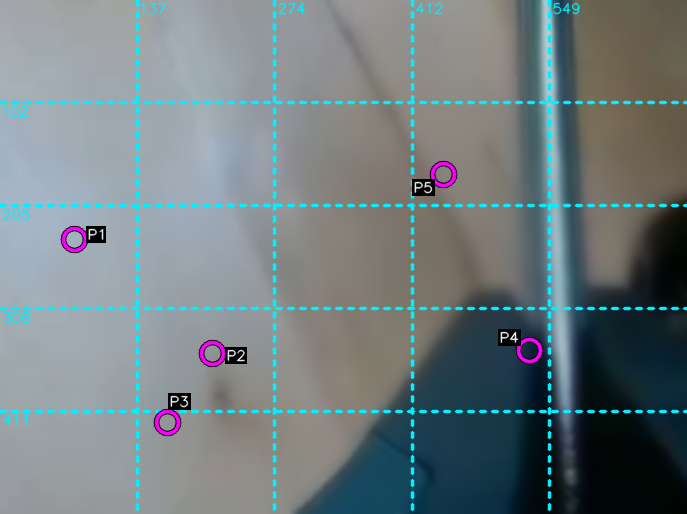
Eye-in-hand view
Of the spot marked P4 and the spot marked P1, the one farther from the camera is the spot marked P1.
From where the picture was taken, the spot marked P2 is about 0.263 m away.
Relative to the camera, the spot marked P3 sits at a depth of 0.257 m.
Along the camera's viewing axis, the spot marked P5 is 0.282 m out.
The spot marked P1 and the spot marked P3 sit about 0.047 m from each other.
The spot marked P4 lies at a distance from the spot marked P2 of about 0.178 m.
